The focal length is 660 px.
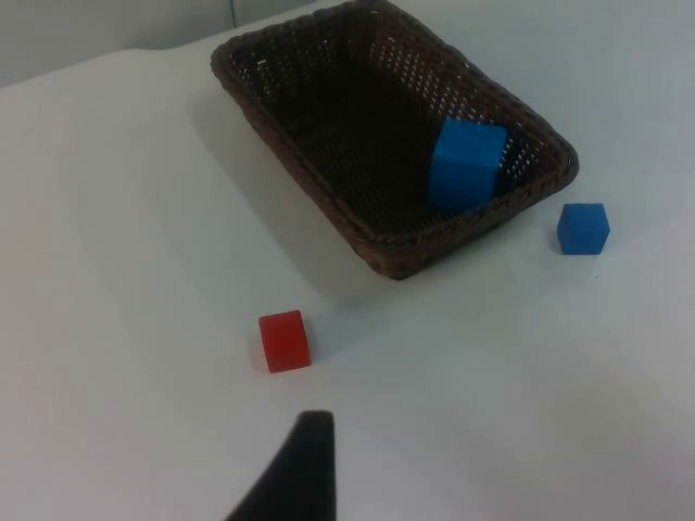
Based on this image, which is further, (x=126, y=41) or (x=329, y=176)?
(x=126, y=41)

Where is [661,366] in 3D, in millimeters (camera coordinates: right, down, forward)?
(209, 63, 453)

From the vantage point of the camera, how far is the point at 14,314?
19.33 inches

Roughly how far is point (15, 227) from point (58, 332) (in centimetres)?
12.4

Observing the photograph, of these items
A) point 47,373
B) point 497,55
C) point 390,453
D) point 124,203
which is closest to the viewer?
point 390,453

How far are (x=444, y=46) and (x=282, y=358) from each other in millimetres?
324

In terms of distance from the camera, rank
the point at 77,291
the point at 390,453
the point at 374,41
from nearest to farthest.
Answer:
1. the point at 390,453
2. the point at 77,291
3. the point at 374,41

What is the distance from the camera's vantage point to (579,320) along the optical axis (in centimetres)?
47.9

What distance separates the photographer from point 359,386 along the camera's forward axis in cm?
44.6

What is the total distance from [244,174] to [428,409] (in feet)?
0.900

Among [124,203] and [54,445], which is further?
[124,203]

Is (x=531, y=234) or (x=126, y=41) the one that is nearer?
(x=531, y=234)

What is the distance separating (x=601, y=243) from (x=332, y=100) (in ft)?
0.932

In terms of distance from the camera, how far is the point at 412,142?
59.5cm

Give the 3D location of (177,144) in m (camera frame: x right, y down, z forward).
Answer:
(-0.160, -0.117, 0.615)

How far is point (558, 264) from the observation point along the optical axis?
513 millimetres

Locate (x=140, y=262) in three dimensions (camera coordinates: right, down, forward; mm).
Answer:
(-165, -8, 522)

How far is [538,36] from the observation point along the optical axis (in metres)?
0.722

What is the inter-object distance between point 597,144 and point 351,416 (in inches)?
13.74

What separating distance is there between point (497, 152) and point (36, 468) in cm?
37.8

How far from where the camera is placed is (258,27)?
0.749 metres

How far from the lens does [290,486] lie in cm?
11.8

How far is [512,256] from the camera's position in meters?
0.519
